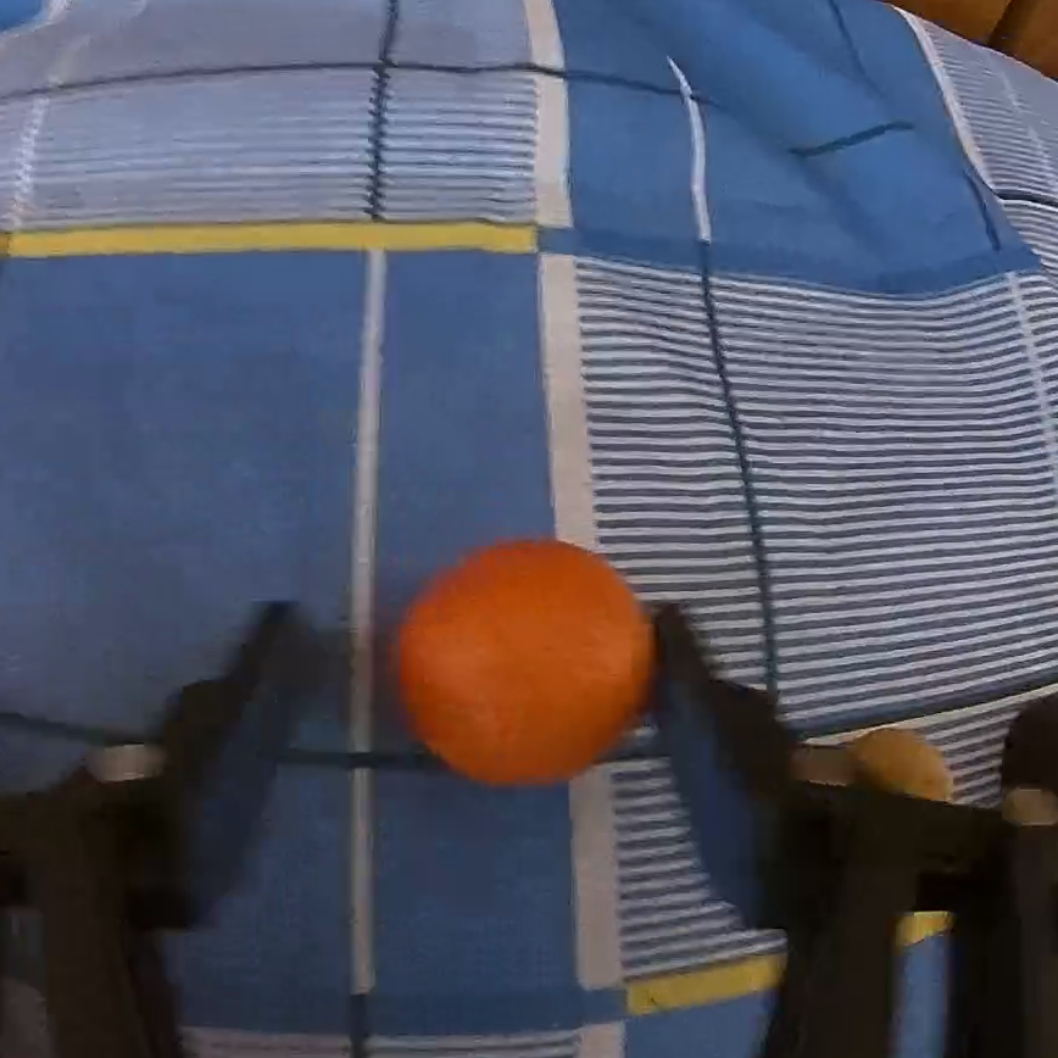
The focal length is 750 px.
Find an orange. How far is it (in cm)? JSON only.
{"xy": [525, 651], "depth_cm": 9.8}
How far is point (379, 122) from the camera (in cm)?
17.0
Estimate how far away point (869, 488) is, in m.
0.150
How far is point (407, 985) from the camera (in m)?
0.099
